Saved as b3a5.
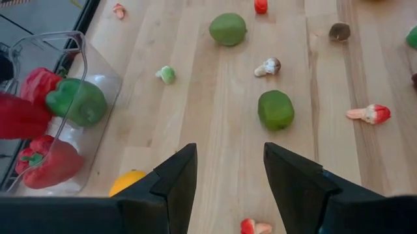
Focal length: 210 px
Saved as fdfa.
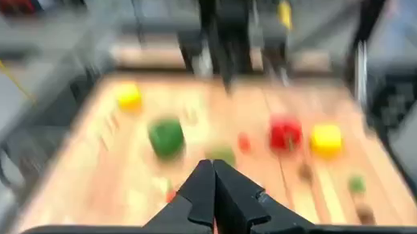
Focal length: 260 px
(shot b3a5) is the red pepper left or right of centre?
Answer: left
